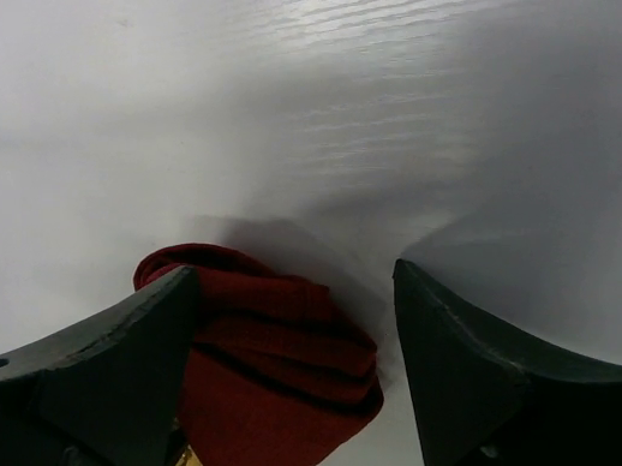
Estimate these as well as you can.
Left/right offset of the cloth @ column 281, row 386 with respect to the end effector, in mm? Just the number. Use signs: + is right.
-5
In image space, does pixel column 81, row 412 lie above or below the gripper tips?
below
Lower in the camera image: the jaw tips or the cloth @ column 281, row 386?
the cloth @ column 281, row 386
